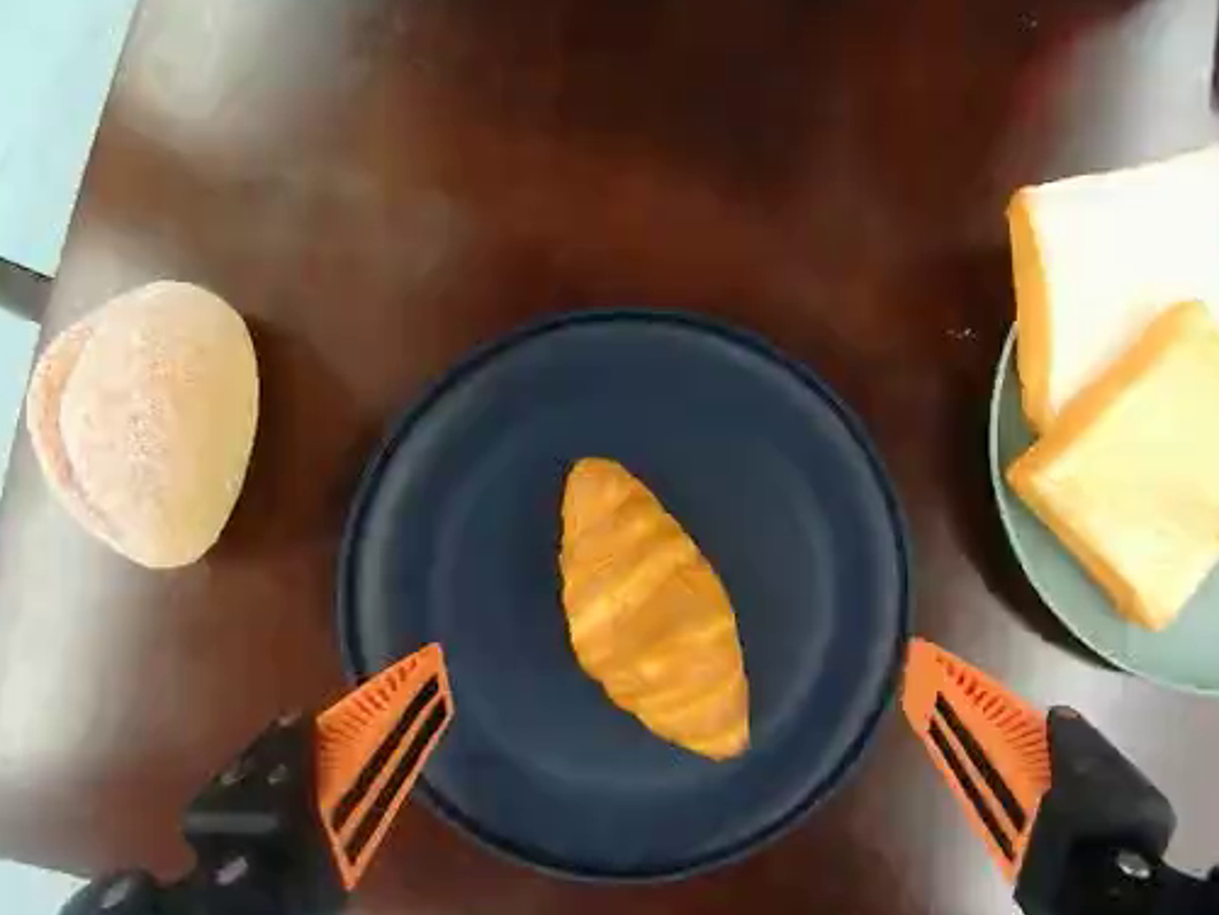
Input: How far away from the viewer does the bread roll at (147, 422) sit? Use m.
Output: 0.207
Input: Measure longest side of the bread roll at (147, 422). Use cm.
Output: 10.5
